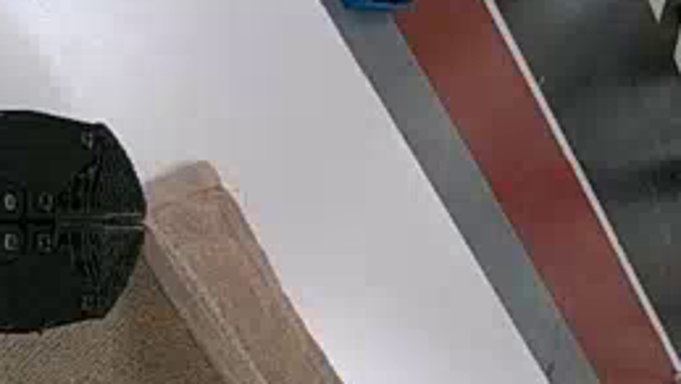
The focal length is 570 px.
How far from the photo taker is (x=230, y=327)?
0.978ft

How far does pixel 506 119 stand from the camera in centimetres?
250.1

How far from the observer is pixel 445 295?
1.388 ft

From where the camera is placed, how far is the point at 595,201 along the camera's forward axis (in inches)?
118.20

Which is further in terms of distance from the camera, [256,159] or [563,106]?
[563,106]

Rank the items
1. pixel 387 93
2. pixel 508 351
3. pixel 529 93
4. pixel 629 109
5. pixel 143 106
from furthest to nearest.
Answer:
pixel 629 109
pixel 529 93
pixel 387 93
pixel 508 351
pixel 143 106

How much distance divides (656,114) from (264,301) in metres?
4.995

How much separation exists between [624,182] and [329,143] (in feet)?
11.609

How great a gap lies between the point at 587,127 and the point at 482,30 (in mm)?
1062

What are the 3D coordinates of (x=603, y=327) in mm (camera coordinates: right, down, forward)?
(1210, 625, 2598)

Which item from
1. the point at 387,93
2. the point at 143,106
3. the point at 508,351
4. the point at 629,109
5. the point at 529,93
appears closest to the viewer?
the point at 143,106

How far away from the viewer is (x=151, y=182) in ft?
0.946

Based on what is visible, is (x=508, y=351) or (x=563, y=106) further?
(x=563, y=106)

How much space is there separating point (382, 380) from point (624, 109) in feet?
13.553

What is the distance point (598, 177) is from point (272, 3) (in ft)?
10.296

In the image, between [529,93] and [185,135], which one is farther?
[529,93]

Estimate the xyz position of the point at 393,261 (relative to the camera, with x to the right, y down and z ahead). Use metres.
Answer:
(0.037, 0.049, 0.397)

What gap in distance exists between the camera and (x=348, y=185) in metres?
0.389

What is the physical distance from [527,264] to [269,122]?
2069 millimetres

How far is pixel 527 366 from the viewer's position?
0.467m

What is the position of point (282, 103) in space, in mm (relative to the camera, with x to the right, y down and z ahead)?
(-37, -56, 370)

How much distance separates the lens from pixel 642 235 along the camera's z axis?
3418 millimetres

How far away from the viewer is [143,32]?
31.7 cm
